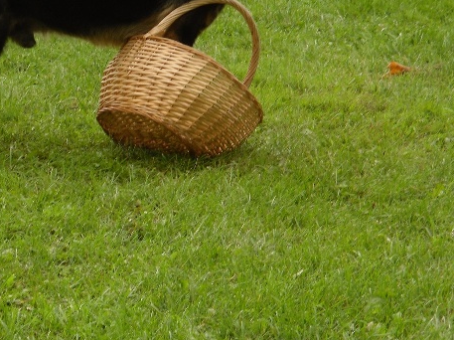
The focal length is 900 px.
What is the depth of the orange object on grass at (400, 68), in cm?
723.8
